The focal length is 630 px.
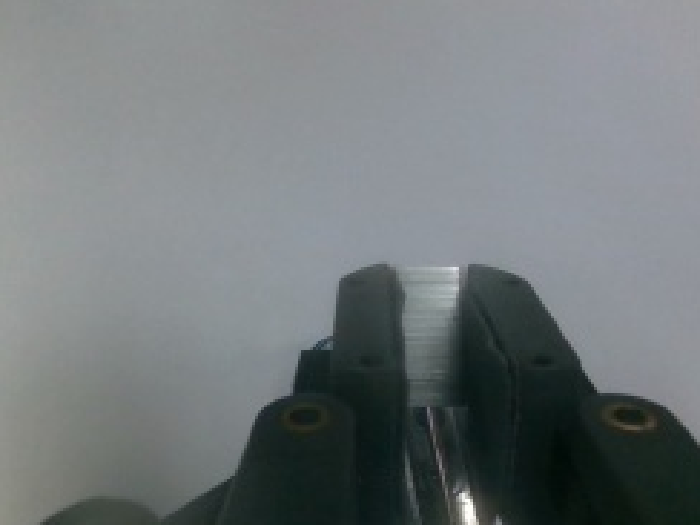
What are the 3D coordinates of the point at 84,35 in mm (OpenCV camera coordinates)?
(-92, -79, 223)

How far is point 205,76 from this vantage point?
0.21m

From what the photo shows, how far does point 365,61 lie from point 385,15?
0.02 meters

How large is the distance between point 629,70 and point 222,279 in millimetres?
151

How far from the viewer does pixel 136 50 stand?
0.22 metres

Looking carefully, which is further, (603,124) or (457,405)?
(603,124)

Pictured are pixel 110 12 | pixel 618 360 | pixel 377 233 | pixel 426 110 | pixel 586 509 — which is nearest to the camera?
pixel 586 509

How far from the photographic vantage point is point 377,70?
0.21 m

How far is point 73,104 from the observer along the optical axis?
0.680 feet

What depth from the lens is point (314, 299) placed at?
17.1 centimetres

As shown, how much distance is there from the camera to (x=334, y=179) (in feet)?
0.62

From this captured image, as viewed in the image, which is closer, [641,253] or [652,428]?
[652,428]

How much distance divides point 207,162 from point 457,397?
0.13 m

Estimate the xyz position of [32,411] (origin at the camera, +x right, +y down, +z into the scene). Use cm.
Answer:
(-8.0, 3.8, 15.9)

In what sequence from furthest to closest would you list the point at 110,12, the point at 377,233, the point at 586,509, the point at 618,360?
the point at 110,12
the point at 377,233
the point at 618,360
the point at 586,509

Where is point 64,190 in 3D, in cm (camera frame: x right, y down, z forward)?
(-8.6, -2.2, 19.1)

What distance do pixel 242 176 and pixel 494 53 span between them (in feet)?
0.32

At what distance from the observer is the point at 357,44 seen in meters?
0.22

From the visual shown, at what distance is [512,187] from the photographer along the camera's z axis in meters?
0.19

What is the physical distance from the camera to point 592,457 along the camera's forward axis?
0.06 m

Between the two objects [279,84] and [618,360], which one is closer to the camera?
[618,360]

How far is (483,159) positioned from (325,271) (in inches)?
2.41

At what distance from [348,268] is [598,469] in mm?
118
